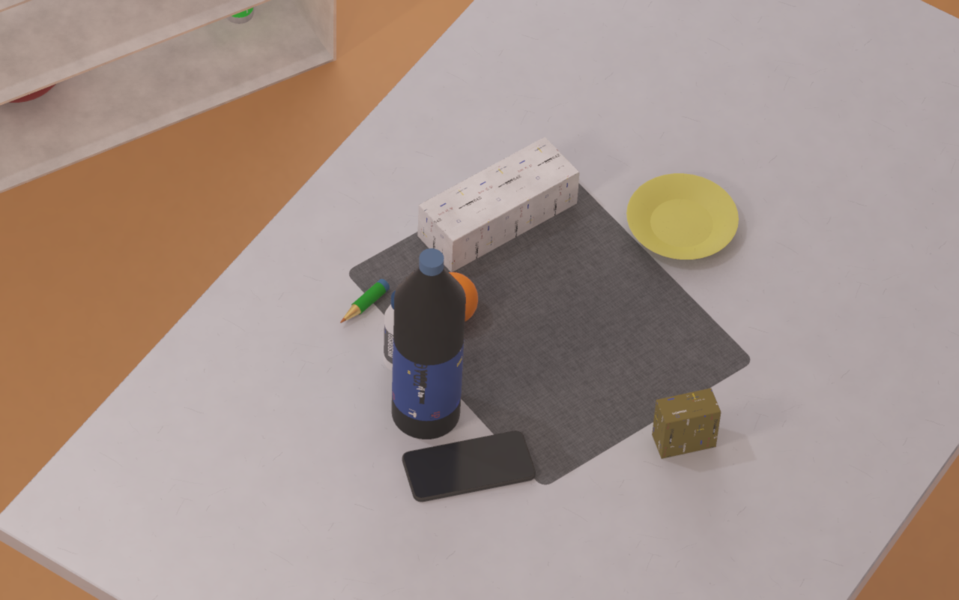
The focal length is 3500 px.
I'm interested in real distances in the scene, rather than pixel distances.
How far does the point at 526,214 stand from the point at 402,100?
0.287 metres

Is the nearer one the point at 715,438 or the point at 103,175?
the point at 715,438

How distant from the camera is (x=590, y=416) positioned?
175.92 inches

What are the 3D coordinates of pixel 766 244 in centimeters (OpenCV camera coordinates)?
(38.3, -7.4, 465.7)

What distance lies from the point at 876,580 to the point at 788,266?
811 millimetres

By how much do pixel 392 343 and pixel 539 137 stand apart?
0.453m

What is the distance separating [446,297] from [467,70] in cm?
66.5

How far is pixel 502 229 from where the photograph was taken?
15.136ft

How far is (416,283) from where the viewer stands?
424.0cm

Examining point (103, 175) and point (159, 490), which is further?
point (103, 175)

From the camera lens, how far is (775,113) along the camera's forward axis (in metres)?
4.802

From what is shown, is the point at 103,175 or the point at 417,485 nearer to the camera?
the point at 417,485

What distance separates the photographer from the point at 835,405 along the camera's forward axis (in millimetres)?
4494

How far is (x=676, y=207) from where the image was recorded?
15.372ft

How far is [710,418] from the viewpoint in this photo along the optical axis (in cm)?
439.0

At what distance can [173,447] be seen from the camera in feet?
14.488

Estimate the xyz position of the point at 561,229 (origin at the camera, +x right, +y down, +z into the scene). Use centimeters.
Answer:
(10.9, -9.4, 466.0)
